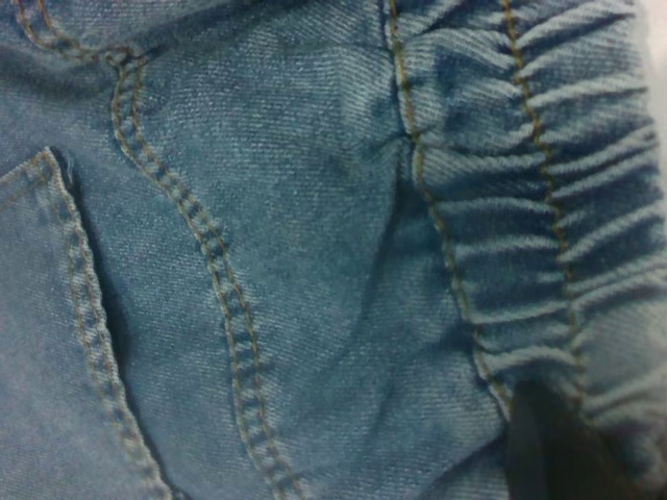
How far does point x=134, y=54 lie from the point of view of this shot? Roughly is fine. 14 centimetres.
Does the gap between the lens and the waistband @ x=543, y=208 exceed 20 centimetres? No.
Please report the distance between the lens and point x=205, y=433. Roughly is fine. 16 centimetres.
